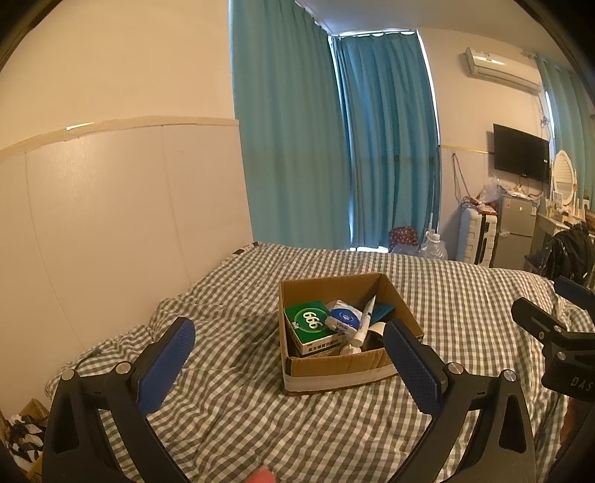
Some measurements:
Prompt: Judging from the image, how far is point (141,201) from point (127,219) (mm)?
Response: approx. 59 mm

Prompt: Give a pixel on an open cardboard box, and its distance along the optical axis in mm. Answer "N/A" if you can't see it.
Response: (334,365), 280 mm

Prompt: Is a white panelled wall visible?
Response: yes

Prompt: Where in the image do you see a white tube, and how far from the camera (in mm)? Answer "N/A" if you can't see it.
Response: (364,323), 353 mm

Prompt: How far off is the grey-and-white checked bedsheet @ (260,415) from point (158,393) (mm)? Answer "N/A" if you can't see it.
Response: approx. 289 mm

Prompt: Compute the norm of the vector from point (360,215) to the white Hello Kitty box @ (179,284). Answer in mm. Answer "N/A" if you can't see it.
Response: N/A

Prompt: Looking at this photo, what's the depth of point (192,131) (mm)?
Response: approx. 569 mm

